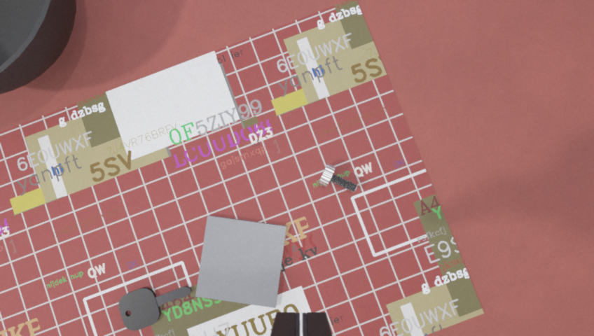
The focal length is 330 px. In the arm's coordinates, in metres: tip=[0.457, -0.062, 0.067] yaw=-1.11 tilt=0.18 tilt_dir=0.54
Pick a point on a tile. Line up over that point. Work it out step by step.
Tile: at (241, 261)
Going straight down, the gripper lands at: (302, 268)
Offset right in the image ≈ -0.041 m
Offset up in the image ≈ 0.006 m
Image right, in the arm's axes = (cos(yaw), sin(yaw)) = (cos(-1.11), sin(-1.11)) = (0.445, -0.896)
Image up, in the arm's axes = (-sin(yaw), cos(yaw)) = (0.896, 0.445)
Move = offset right * image right + offset up * image up = -0.041 * (0.445, -0.896) + 0.006 * (0.896, 0.445) = (-0.013, 0.039) m
Goal = tip + move = (0.457, -0.062) + (-0.013, 0.039) = (0.444, -0.023) m
Distance to move = sqrt((-0.013)^2 + 0.039^2) = 0.041 m
Lined up already (within 0.02 m)? 0.041 >= 0.02, so no
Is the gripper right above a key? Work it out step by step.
Key: at (146, 306)
Going straight down, the gripper lands at: (302, 268)
Offset right in the image ≈ -0.105 m
Offset up in the image ≈ -0.024 m
Image right, in the arm's axes = (cos(yaw), sin(yaw)) = (cos(-1.11), sin(-1.11)) = (0.445, -0.896)
Image up, in the arm's axes = (-sin(yaw), cos(yaw)) = (0.896, 0.445)
Move = offset right * image right + offset up * image up = -0.105 * (0.445, -0.896) + (-0.024) * (0.896, 0.445) = (-0.068, 0.083) m
Goal = tip + move = (0.457, -0.062) + (-0.068, 0.083) = (0.389, 0.021) m
Distance to move = sqrt((-0.068)^2 + 0.083^2) = 0.107 m
Lined up (within 0.02 m)? 0.107 >= 0.02, so no
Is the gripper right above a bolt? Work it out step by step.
Bolt: at (335, 179)
Going straight down, the gripper lands at: (302, 268)
Offset right in the image ≈ 0.023 m
Offset up in the image ≈ 0.059 m
Image right, in the arm's axes = (cos(yaw), sin(yaw)) = (cos(-1.11), sin(-1.11)) = (0.445, -0.896)
Image up, in the arm's axes = (-sin(yaw), cos(yaw)) = (0.896, 0.445)
Move = offset right * image right + offset up * image up = 0.023 * (0.445, -0.896) + 0.059 * (0.896, 0.445) = (0.063, 0.006) m
Goal = tip + move = (0.457, -0.062) + (0.063, 0.006) = (0.520, -0.056) m
Distance to move = sqrt(0.063^2 + 0.006^2) = 0.063 m
Lined up (within 0.02 m)? 0.063 >= 0.02, so no
